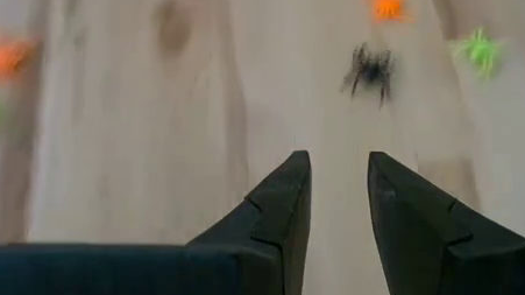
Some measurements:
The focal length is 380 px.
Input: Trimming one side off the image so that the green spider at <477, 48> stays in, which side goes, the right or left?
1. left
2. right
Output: 1
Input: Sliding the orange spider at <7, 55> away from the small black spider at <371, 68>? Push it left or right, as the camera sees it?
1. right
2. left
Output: 2
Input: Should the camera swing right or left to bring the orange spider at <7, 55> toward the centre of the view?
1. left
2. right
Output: 1
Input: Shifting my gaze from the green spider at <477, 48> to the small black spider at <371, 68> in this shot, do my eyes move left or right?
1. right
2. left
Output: 2
